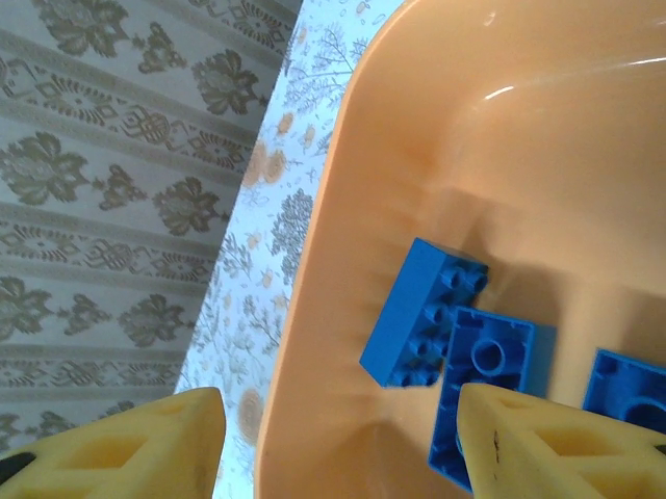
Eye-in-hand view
The spot at pixel (149, 92) sits 15.7 in from the camera.
Looking through the camera, the spot at pixel (194, 175) is about 17.7 in away.
Along the camera's viewing axis, the spot at pixel (74, 135) is 14.8 in out.
